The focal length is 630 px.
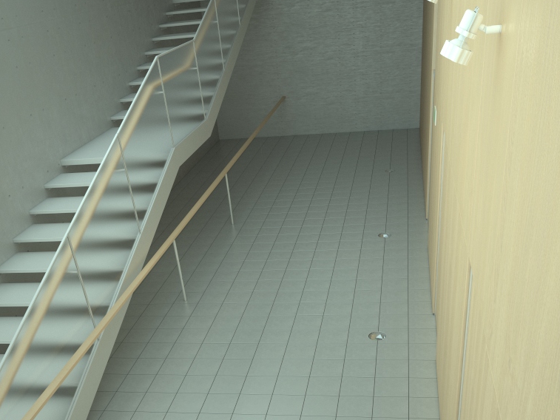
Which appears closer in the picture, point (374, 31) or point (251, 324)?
point (251, 324)

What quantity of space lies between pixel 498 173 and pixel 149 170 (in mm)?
5471

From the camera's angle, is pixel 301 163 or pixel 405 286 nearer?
pixel 405 286

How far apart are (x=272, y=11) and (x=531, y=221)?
548 inches

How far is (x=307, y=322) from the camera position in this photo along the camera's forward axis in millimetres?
7126

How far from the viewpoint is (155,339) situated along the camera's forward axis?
7.09m

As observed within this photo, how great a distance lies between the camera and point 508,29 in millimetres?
2481

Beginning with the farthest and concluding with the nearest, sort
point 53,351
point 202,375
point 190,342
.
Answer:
point 190,342 → point 202,375 → point 53,351

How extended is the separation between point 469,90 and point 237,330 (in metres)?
4.11

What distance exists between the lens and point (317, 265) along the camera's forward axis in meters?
8.62

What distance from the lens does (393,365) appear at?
6.12 meters

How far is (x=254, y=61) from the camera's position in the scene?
1550 centimetres

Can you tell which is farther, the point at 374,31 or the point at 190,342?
the point at 374,31

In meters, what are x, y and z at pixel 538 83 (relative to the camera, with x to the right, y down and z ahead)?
(0.70, -0.33, 1.87)

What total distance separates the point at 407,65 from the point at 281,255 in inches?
293

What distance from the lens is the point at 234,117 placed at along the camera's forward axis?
52.4ft

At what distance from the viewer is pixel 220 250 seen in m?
9.47

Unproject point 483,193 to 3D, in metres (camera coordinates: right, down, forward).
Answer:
(0.91, -0.07, 2.96)

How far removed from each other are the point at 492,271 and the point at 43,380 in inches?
147

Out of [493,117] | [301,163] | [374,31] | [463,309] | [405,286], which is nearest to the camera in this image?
[493,117]

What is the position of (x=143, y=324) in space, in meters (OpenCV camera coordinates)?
(-1.64, 1.34, 7.45)

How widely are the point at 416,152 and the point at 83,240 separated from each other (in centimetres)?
896

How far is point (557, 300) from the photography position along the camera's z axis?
1.46 meters
